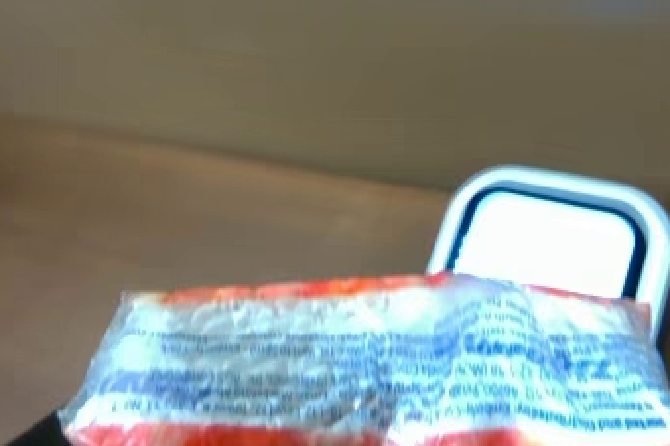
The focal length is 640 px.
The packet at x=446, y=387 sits 3.6 centimetres from the gripper's fingertips.
